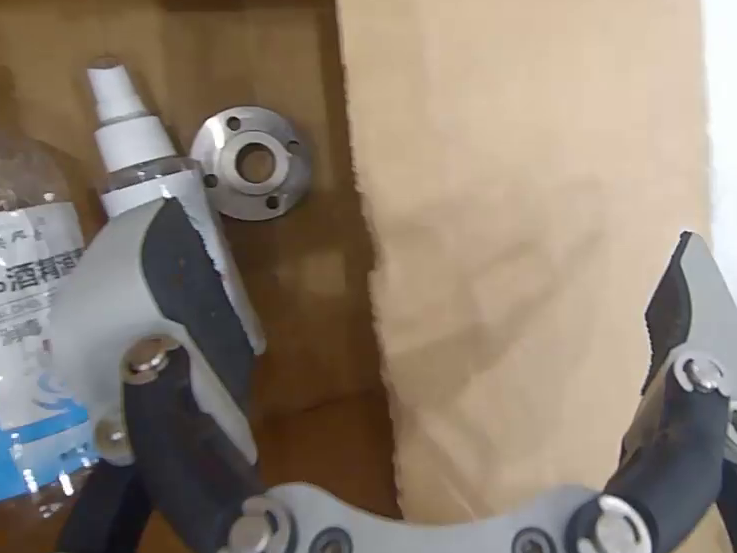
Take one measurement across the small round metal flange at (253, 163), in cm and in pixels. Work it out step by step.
Actual size ≈ 5.8 cm
Opposite edges: (229, 109), (278, 217)
Size in pixels = √((278 − 229)² + (217 − 109)²) = 119 px
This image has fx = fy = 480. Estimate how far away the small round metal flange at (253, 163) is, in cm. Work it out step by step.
Distance from the camera = focal length × actual size / size in pixels = 480 × 5.8 / 119 = 23.4 cm
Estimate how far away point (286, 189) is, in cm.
24.6
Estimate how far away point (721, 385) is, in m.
0.077
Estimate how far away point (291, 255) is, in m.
0.250
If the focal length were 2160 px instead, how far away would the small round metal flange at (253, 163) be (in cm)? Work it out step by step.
Distance from the camera = focal length × actual size / size in pixels = 2160 × 5.8 / 119 = 105.3 cm
